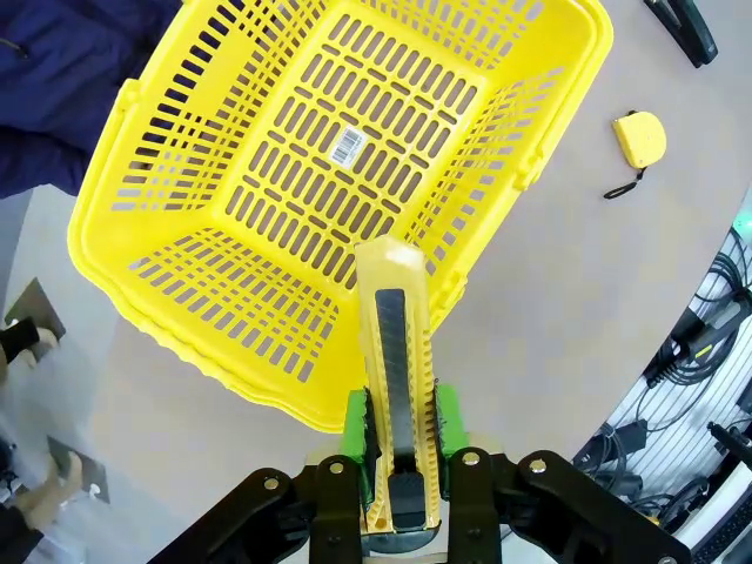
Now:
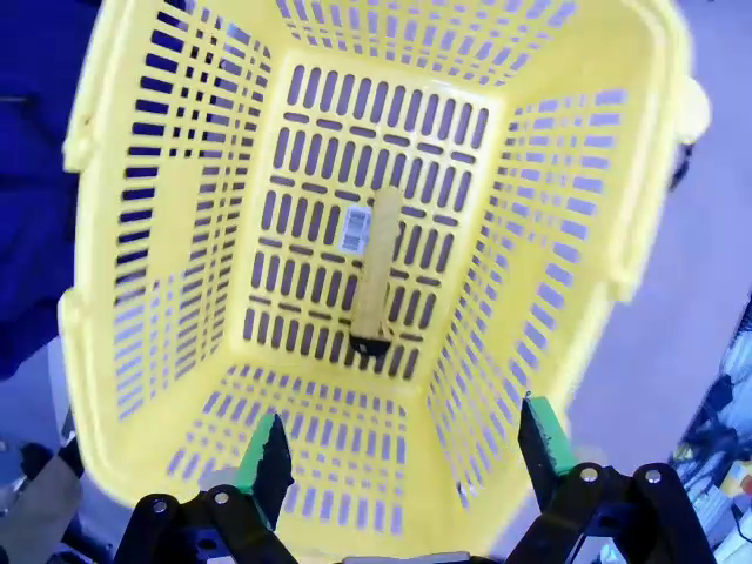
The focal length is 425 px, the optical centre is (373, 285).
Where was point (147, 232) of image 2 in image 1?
[201, 70]
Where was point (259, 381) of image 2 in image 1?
[226, 244]
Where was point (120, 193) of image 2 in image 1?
[200, 30]
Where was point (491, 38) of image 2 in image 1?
[487, 23]
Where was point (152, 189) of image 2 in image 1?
[218, 42]
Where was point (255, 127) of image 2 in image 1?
[298, 44]
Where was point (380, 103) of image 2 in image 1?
[396, 59]
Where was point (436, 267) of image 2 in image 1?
[400, 196]
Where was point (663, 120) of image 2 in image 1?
[582, 79]
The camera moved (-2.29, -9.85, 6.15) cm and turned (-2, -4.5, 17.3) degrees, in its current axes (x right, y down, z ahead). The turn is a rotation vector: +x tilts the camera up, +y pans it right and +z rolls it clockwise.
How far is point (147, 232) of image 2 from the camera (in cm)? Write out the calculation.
Same point in image 1: (201, 70)
Lens distortion: too large to triangulate
Depth ≈ 21.9 cm
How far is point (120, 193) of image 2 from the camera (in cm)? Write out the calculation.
Same point in image 1: (200, 30)
Lens distortion: too large to triangulate
Depth ≈ 18.7 cm
